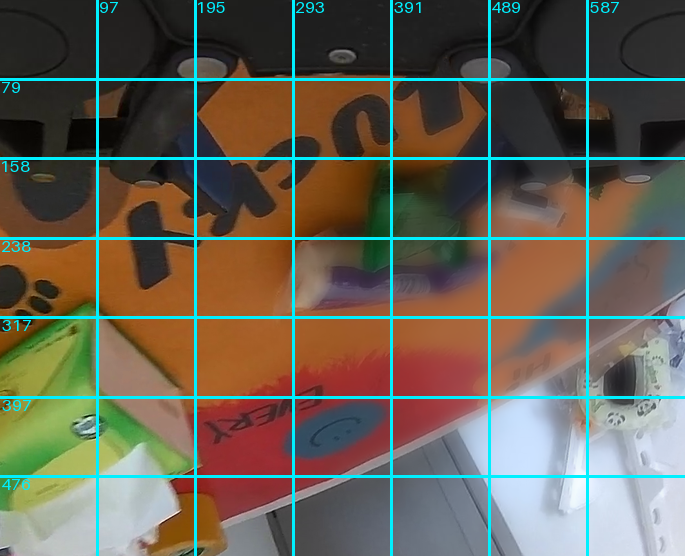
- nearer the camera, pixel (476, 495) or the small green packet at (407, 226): the small green packet at (407, 226)
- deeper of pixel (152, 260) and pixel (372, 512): pixel (372, 512)
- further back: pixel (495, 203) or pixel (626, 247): pixel (626, 247)
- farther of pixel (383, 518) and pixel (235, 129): pixel (383, 518)
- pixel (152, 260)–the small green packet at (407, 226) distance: 12cm
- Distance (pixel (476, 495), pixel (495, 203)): 174cm
